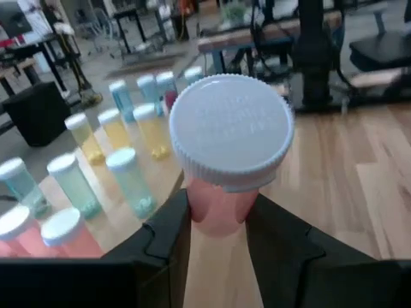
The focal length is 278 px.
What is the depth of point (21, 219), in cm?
18.9
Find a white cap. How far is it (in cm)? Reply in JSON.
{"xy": [231, 131], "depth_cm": 5.7}
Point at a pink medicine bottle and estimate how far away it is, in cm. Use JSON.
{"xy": [222, 201], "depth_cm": 7.7}
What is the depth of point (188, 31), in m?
5.785
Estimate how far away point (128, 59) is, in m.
5.414
